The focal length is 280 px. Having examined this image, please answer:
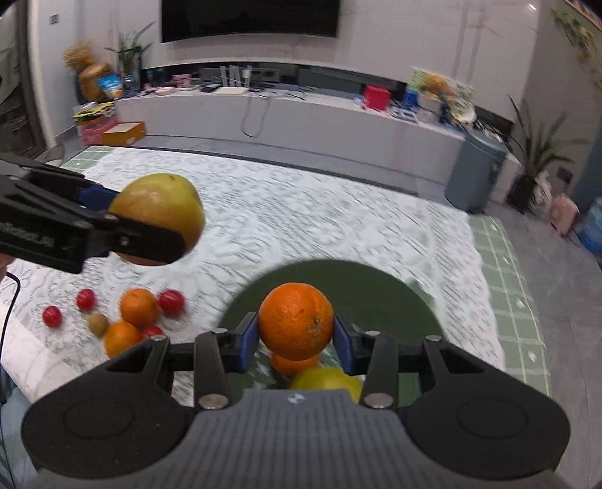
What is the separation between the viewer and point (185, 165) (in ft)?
1.879

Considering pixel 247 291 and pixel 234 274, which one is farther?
pixel 234 274

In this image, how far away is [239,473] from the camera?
3.3 centimetres

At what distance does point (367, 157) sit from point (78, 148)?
218.7 cm

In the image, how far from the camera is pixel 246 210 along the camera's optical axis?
458 mm

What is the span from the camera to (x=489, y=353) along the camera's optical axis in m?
0.286

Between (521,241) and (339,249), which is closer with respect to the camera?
(339,249)

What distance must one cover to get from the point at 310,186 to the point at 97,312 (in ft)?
1.387

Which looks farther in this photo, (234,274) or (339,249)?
(339,249)

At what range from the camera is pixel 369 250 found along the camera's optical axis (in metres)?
0.410

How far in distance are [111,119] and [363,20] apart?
191.6 cm

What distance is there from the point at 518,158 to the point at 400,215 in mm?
1605

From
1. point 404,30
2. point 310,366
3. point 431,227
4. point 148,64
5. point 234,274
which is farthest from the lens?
point 148,64

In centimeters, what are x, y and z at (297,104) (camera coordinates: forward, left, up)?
(141.7, -0.4, 82.4)

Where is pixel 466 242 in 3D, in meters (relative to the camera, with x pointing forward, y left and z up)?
(0.442, -0.306, 0.019)

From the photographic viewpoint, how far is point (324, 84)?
1.557m

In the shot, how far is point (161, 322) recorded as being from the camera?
0.973 ft

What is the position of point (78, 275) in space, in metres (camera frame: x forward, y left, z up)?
(0.329, 0.325, -0.034)

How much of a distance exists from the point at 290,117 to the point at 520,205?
5.103 ft

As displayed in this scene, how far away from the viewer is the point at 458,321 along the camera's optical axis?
32.3 centimetres

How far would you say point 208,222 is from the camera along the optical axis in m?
0.432

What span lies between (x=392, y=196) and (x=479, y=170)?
983mm

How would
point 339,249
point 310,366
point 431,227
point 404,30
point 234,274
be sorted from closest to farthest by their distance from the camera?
point 310,366 < point 234,274 < point 339,249 < point 431,227 < point 404,30
